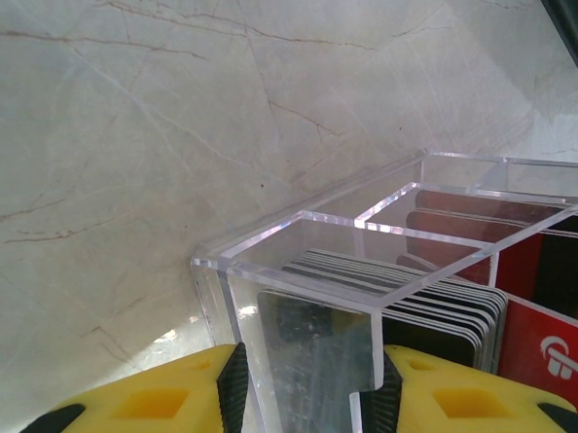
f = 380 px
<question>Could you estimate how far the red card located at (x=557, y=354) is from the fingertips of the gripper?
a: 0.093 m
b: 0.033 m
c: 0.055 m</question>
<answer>c: 0.055 m</answer>
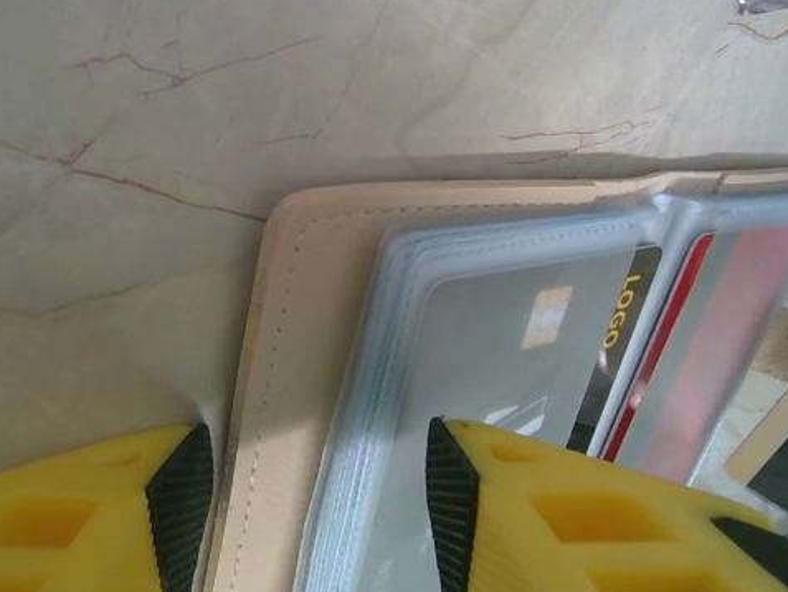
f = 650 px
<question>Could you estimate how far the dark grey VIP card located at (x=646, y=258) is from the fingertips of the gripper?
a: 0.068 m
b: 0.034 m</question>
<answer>a: 0.068 m</answer>
